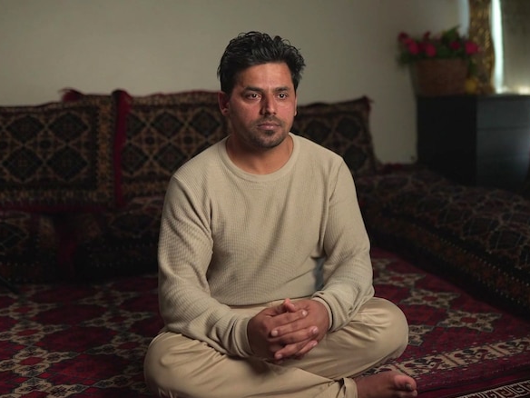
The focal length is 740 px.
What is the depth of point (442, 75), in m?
4.508
